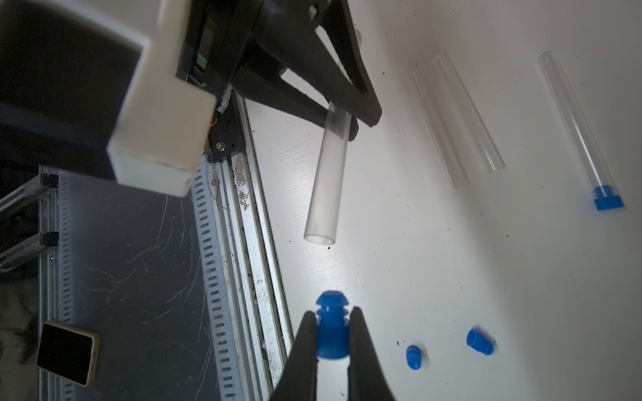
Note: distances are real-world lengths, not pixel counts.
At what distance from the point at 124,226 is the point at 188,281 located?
0.186 m

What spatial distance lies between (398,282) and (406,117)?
0.612 ft

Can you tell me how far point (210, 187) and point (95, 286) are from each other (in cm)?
31.1

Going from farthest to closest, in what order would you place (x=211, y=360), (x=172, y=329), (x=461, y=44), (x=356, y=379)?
1. (x=172, y=329)
2. (x=211, y=360)
3. (x=461, y=44)
4. (x=356, y=379)

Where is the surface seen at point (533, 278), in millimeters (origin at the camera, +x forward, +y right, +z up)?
(224, 207, -77)

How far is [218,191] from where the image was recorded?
14.19 inches

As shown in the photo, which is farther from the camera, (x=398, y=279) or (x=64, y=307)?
(x=64, y=307)

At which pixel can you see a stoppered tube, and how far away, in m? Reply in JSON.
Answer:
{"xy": [577, 127], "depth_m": 0.226}

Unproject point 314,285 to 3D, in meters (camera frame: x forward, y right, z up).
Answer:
(0.294, -0.015, -0.109)

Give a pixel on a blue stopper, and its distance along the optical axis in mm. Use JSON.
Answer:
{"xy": [331, 333], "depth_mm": 86}

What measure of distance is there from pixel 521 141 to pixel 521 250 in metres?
0.106

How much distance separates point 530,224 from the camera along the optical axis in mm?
230

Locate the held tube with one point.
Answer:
(328, 181)

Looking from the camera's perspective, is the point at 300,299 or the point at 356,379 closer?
the point at 356,379

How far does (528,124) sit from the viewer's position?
23.9 centimetres

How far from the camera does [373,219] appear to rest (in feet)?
0.917

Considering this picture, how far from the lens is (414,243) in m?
0.262

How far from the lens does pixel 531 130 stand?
0.781ft

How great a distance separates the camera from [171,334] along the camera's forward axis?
35.8cm

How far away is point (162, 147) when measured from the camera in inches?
2.58
